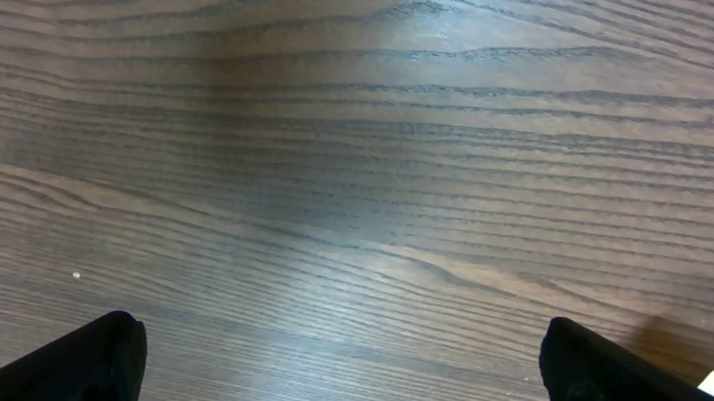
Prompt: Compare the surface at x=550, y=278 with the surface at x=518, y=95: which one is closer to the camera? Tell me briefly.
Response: The surface at x=518, y=95, it seems.

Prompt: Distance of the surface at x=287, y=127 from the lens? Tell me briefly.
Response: Depth: 19.7 centimetres.

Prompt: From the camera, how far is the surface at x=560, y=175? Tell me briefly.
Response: 20.8 centimetres or so.

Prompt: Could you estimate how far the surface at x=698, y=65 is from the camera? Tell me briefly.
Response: Looks like 18.8 centimetres.

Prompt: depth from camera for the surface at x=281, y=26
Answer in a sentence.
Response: The surface at x=281, y=26 sits about 17.9 centimetres away.

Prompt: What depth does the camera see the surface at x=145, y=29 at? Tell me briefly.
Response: About 17.8 centimetres.

